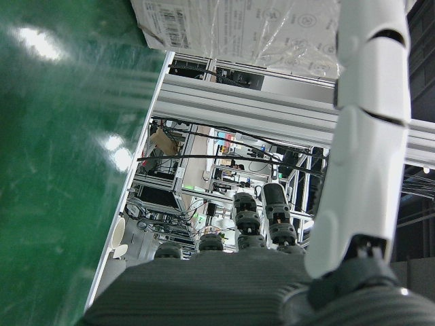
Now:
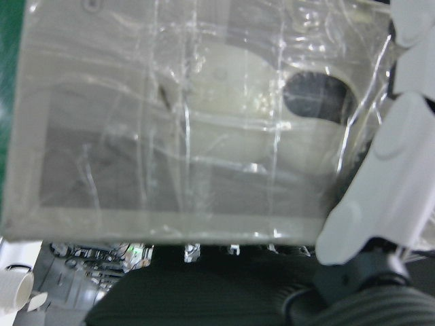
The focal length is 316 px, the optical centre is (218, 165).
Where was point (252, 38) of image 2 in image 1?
out of view
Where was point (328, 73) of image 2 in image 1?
out of view
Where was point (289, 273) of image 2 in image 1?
on the gripper
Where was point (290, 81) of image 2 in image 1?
out of view
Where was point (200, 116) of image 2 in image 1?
out of view
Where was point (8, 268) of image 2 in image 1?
hidden
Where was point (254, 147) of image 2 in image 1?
out of view
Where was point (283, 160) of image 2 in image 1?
out of view
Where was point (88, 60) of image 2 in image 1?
out of view
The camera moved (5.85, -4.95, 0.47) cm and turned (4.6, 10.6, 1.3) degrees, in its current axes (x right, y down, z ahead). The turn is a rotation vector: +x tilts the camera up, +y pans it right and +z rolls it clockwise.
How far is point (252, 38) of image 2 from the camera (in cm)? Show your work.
Match in image 1: out of view, so can't triangulate
Depth by eye: about 12.5 cm
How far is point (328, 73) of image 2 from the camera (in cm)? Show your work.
Match in image 1: out of view, so can't triangulate
Depth by eye: about 12.9 cm
